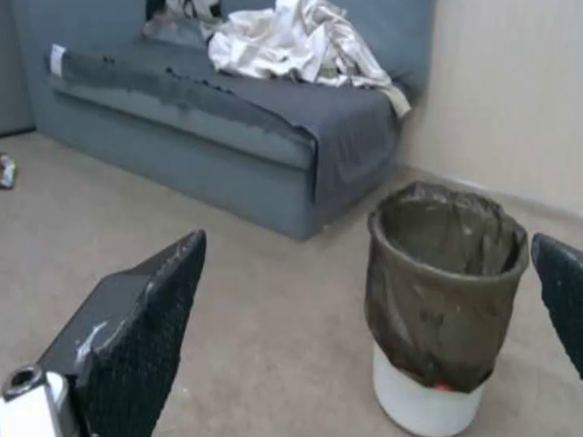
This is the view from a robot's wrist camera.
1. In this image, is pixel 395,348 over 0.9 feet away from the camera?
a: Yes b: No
a
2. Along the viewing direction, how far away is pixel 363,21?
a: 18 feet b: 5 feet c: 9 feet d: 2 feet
b
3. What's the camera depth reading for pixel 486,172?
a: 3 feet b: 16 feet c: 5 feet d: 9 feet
c
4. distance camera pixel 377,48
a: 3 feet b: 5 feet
b
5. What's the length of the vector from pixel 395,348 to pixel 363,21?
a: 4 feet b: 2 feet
a
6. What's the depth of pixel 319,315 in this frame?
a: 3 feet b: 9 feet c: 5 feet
a
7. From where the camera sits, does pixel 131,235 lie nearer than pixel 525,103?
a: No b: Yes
b
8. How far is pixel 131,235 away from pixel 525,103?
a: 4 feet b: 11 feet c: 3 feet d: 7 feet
a
